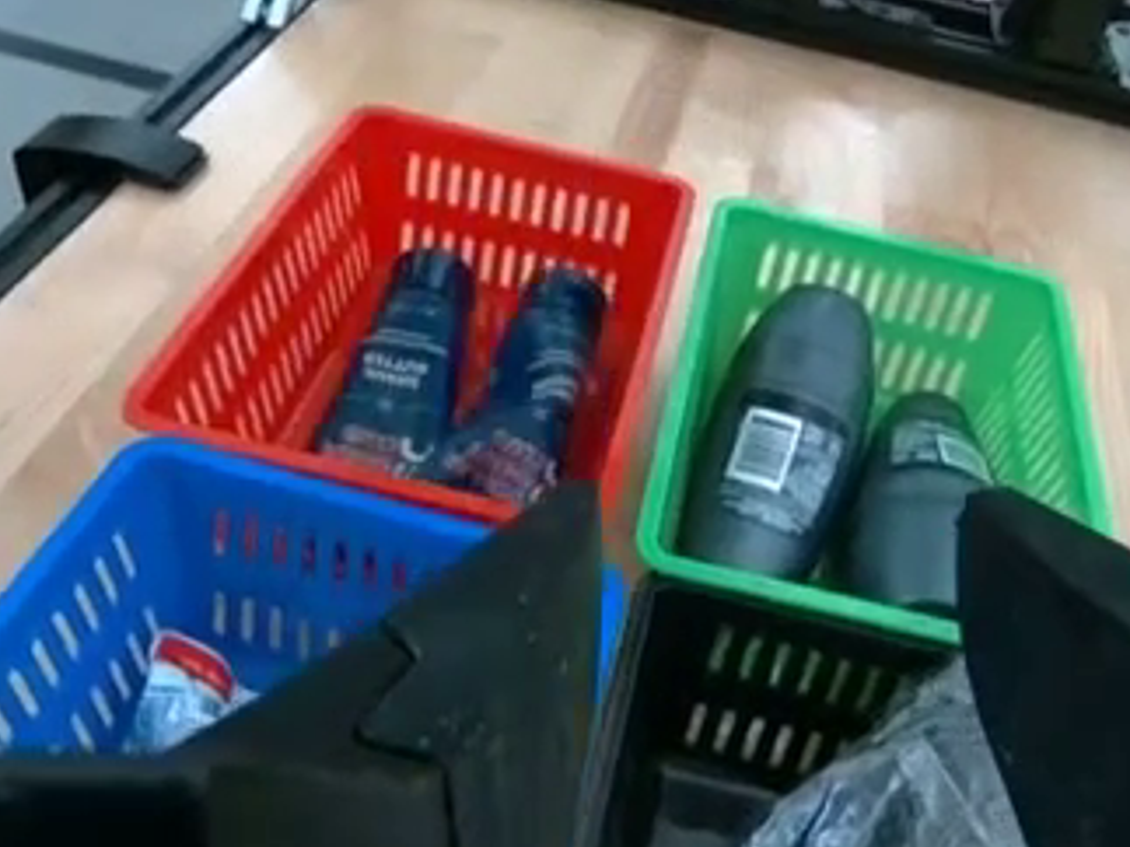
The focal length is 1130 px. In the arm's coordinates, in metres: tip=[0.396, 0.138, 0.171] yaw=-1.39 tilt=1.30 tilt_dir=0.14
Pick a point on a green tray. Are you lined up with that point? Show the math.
Green tray: at (974, 320)
Going straight down, the gripper lands: below the picture
Error right in the picture ≈ 0.105 m
Error up in the picture ≈ 0.220 m
Picture right, in the arm's axes = (cos(yaw), sin(yaw)) = (cos(-1.39), sin(-1.39)) = (0.180, -0.984)
Picture up, in the arm's axes = (-sin(yaw), cos(yaw)) = (0.984, 0.180)
Move = error right × picture right + error up × picture up = 0.105 × (0.180, -0.984) + 0.220 × (0.984, 0.180) = (0.235, -0.064) m
Goal = tip + move = (0.396, 0.138) + (0.235, -0.064) = (0.631, 0.074) m
Length of the move = √(0.235² + (-0.064)²) = 0.244 m
Lined up (within 0.02 m)? 0.244 ≥ 0.02, so no
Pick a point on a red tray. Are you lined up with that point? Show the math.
Red tray: at (414, 183)
Going straight down, the gripper lands: below the picture
Error right in the picture ≈ -0.081 m
Error up in the picture ≈ 0.254 m
Picture right, in the arm's axes = (cos(yaw), sin(yaw)) = (cos(-1.39), sin(-1.39)) = (0.180, -0.984)
Picture up, in the arm's axes = (-sin(yaw), cos(yaw)) = (0.984, 0.180)
Move = error right × picture right + error up × picture up = -0.081 × (0.180, -0.984) + 0.254 × (0.984, 0.180) = (0.235, 0.125) m
Goal = tip + move = (0.396, 0.138) + (0.235, 0.125) = (0.631, 0.263) m
Length of the move = √(0.235² + 0.125²) = 0.266 m
Lined up (within 0.02 m)? 0.266 ≥ 0.02, so no
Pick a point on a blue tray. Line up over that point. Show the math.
Blue tray: at (211, 547)
Going straight down, the gripper lands: below the picture
Error right in the picture ≈ -0.098 m
Error up in the picture ≈ 0.098 m
Picture right, in the arm's axes = (cos(yaw), sin(yaw)) = (cos(-1.39), sin(-1.39)) = (0.180, -0.984)
Picture up, in the arm's axes = (-sin(yaw), cos(yaw)) = (0.984, 0.180)
Move = error right × picture right + error up × picture up = -0.098 × (0.180, -0.984) + 0.098 × (0.984, 0.180) = (0.079, 0.114) m
Goal = tip + move = (0.396, 0.138) + (0.079, 0.114) = (0.475, 0.252) m
Length of the move = √(0.079² + 0.114²) = 0.139 m
Lined up before the move (within 0.02 m)? 0.139 ≥ 0.02, so no
